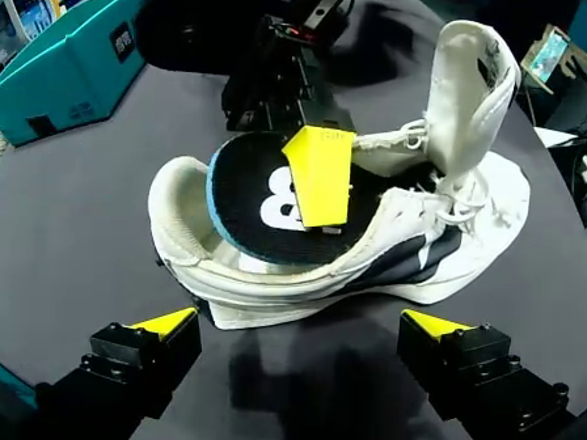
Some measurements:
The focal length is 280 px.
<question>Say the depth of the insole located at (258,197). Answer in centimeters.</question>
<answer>11.1 cm</answer>
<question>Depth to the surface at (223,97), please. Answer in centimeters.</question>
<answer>16.5 cm</answer>
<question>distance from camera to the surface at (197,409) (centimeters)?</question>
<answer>16.0 cm</answer>
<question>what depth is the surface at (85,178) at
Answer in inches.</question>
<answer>10.5 in</answer>
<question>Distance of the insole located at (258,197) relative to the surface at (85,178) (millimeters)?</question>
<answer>288 mm</answer>
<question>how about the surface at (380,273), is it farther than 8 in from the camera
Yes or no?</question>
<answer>No</answer>
